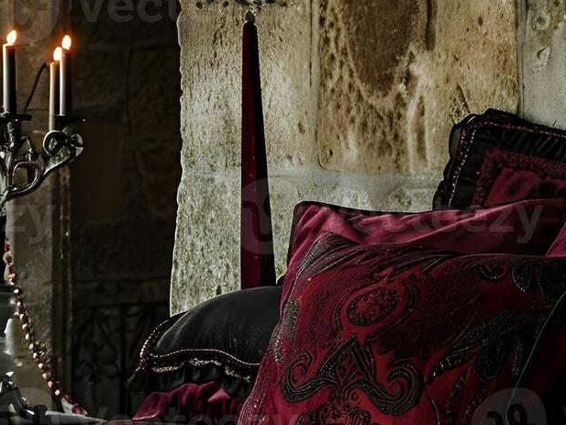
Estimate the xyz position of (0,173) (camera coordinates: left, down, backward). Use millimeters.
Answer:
(555, -76, -2944)

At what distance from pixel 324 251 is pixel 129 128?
128 inches

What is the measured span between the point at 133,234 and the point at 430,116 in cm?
258

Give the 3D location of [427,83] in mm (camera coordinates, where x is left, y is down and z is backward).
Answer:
(-271, -242, -2850)

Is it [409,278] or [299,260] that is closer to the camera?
[409,278]

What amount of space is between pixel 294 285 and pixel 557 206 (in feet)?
1.45

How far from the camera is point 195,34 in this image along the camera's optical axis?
3.36 m

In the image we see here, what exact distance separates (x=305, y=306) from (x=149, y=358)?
0.61 metres

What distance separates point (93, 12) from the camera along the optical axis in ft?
17.0

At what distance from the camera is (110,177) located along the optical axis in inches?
205

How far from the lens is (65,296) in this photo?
4.63m

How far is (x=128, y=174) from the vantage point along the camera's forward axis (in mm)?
5235

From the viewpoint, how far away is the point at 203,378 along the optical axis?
2.34 m

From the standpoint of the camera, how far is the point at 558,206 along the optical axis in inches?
86.8

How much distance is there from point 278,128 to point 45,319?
165 centimetres

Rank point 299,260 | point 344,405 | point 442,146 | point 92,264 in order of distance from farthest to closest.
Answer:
point 92,264
point 442,146
point 299,260
point 344,405

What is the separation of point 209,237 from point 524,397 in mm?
1741

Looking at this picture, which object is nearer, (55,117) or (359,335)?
(359,335)

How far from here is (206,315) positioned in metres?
2.38

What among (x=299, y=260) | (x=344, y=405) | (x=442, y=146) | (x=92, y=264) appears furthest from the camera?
(x=92, y=264)

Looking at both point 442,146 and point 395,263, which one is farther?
point 442,146

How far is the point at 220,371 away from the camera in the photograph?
7.53 ft

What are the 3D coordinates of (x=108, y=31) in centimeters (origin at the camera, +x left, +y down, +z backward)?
(60, -62, -520)
